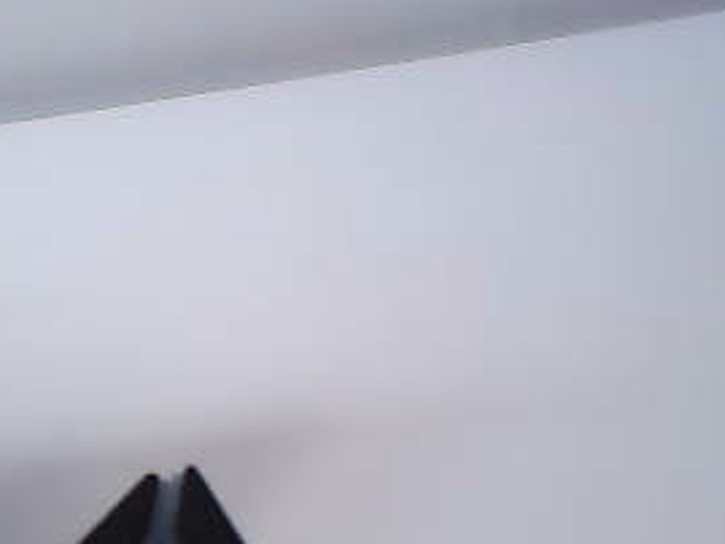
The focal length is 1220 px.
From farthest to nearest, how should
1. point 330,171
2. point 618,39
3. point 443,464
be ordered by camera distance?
point 618,39 > point 330,171 > point 443,464

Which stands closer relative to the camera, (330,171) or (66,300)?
(66,300)

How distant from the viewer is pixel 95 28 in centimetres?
56.3

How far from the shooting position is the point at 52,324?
38.0 centimetres

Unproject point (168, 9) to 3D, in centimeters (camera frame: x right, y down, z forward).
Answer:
(-9.0, -12.2, 56.3)

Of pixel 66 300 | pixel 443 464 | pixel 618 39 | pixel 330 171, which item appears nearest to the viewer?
pixel 443 464

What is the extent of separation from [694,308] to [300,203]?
14.5 centimetres

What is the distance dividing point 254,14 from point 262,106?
0.070m

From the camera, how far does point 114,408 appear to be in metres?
0.338

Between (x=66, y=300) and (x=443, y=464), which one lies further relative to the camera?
(x=66, y=300)

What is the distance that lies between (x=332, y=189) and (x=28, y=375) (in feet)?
0.456

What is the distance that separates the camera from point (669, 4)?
1.945 ft

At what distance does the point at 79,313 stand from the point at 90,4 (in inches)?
8.78

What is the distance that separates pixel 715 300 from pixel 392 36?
26.5cm

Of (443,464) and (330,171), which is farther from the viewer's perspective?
(330,171)

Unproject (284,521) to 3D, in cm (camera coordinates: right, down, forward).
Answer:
(-1.9, 6.0, 29.3)

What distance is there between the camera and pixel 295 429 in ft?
1.061

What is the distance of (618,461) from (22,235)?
0.769 feet

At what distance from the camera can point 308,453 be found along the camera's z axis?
31.4cm

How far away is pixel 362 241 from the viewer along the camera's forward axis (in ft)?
1.348

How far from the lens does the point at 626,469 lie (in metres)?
0.301

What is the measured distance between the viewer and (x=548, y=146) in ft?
1.510

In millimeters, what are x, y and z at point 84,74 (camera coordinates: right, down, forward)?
(-132, -94, 574)
